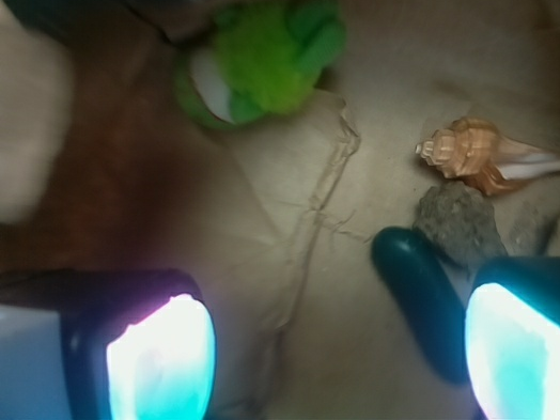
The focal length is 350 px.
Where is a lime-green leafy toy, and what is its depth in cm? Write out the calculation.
Location: (269, 50)
Edges: (175, 80), (346, 38)
Size in pixels = sqrt((346 - 175)^2 + (80 - 38)^2) = 176 px
Real size ≈ 6.8 cm
Distance = focal length * real size / size in pixels = 350 * 6.8 / 176 = 13.5 cm
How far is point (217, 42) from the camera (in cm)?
13.1
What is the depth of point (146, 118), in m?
0.162
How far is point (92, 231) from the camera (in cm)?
15.7
